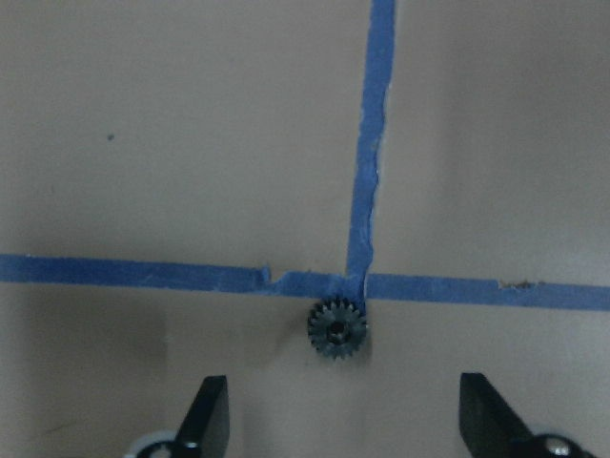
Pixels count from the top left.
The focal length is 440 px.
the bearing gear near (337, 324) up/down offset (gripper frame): 2 cm up.
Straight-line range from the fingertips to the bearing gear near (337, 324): 2 cm.
